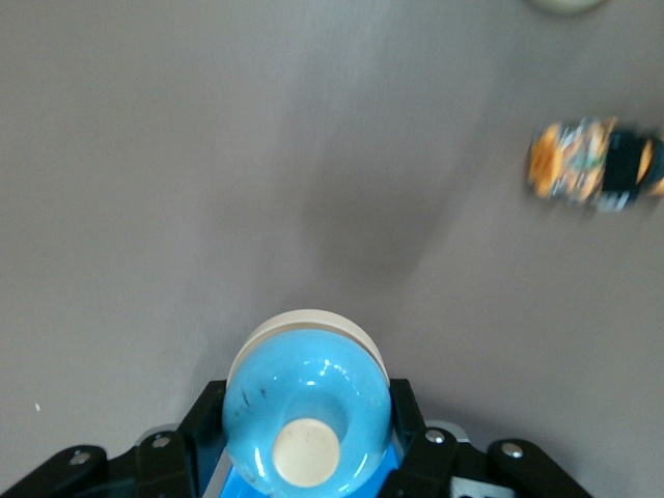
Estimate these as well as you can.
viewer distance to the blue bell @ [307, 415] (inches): 4.6
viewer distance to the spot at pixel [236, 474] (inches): 9.0
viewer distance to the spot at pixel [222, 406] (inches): 5.7
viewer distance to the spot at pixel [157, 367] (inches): 9.8
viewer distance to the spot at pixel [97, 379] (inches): 9.8
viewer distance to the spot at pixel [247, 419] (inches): 4.7
